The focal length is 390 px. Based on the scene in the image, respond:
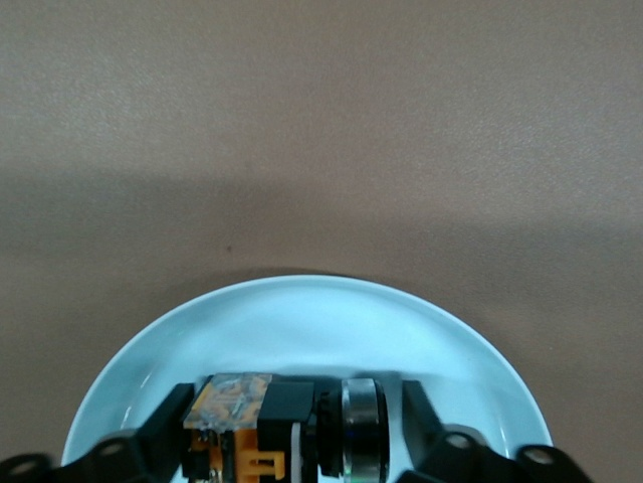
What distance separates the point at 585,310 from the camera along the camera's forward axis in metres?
0.149

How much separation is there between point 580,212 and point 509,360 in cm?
6.2

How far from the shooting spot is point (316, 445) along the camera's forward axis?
11.9 cm

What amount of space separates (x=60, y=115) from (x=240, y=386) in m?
0.118

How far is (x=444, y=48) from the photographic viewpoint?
0.135 meters

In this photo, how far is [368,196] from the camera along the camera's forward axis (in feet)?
0.469

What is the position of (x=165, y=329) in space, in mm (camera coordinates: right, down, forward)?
(-55, 29, 134)

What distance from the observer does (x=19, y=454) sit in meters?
0.160

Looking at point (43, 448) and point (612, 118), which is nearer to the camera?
point (612, 118)

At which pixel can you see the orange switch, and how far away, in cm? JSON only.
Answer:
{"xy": [286, 428], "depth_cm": 11.8}

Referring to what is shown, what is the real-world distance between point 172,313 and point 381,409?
76 millimetres

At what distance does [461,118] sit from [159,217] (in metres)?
0.116

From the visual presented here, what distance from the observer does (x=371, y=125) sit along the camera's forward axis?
139 mm

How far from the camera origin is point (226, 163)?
0.142m

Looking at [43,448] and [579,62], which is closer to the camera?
[579,62]

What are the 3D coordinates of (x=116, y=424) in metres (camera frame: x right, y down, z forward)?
(-0.079, 0.067, 0.146)

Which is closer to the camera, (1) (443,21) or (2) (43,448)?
(1) (443,21)

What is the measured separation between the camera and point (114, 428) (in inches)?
5.76
